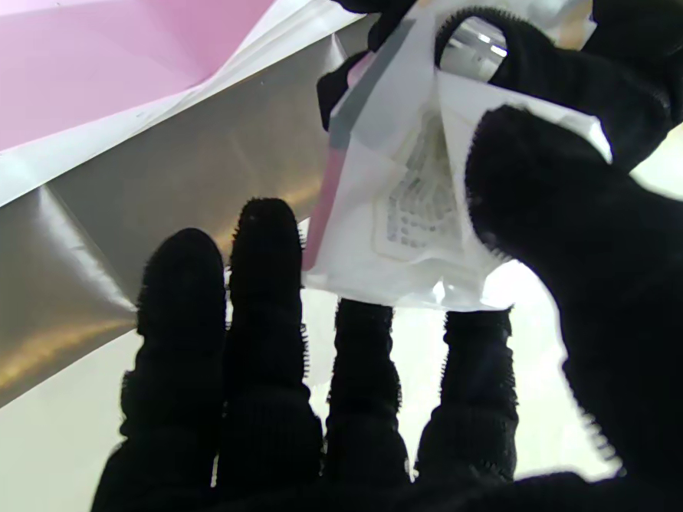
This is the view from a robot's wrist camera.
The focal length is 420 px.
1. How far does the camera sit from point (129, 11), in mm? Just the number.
240
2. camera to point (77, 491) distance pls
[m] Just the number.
0.435
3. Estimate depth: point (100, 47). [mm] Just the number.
224
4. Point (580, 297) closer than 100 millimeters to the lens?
Yes
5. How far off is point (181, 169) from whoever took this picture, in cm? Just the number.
49.1
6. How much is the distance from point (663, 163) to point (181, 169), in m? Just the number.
0.840
